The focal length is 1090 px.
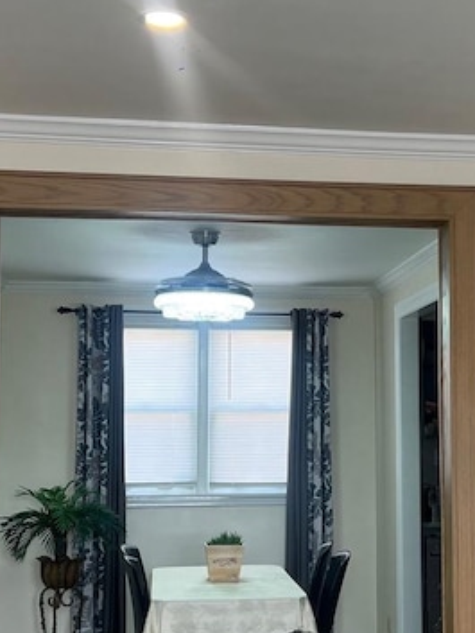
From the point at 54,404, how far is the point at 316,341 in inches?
71.3

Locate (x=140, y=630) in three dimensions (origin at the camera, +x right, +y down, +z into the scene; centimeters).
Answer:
(-44, 144, 501)

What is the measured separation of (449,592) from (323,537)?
377 centimetres

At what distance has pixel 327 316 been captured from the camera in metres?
7.50

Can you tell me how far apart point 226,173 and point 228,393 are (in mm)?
4102

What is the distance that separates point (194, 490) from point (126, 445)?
0.56m

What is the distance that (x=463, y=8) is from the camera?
2536mm

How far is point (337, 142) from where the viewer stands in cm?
362

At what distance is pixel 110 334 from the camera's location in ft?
24.3

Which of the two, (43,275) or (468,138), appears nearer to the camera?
(468,138)

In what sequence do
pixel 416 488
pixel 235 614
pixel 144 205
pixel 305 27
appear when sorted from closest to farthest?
1. pixel 305 27
2. pixel 144 205
3. pixel 235 614
4. pixel 416 488

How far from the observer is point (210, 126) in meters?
3.57

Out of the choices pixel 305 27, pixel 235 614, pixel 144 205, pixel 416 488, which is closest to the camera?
pixel 305 27

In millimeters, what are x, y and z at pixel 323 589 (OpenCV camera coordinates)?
(406, 1284, 5060)

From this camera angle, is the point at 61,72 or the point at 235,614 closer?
the point at 61,72

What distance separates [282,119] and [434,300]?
2.66m

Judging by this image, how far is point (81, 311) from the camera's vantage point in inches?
292

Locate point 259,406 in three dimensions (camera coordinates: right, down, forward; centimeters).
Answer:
(16, 63, 757)

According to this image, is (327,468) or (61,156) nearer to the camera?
(61,156)

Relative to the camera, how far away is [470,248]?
3.62 m

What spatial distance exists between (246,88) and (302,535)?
4629mm

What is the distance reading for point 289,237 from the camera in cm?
570

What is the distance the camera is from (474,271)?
11.8 feet
